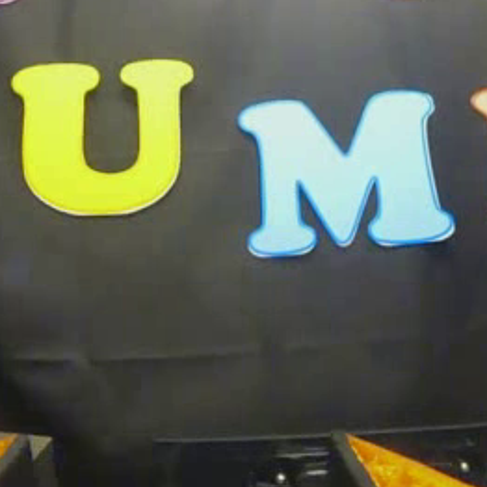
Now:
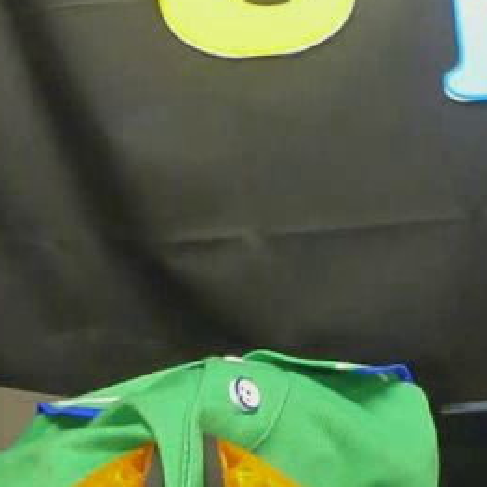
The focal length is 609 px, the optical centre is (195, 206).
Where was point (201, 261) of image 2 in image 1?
[40, 377]
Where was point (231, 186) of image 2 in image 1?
[64, 318]
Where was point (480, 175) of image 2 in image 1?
[276, 315]
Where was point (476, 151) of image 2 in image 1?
[275, 296]
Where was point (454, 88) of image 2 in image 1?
[256, 246]
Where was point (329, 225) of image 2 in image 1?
[145, 354]
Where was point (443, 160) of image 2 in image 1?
[245, 303]
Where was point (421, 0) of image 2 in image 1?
[234, 172]
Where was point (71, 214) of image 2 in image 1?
out of view
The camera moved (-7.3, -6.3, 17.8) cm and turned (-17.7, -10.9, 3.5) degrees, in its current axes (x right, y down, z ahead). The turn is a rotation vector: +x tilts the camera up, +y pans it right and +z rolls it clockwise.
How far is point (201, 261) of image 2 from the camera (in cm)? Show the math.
Match in image 1: (40, 377)
Lens distortion: too large to triangulate
Estimated depth ≈ 89.2 cm
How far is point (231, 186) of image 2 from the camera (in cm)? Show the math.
Match in image 1: (64, 318)
Lens distortion: too large to triangulate
Estimated depth ≈ 86.6 cm
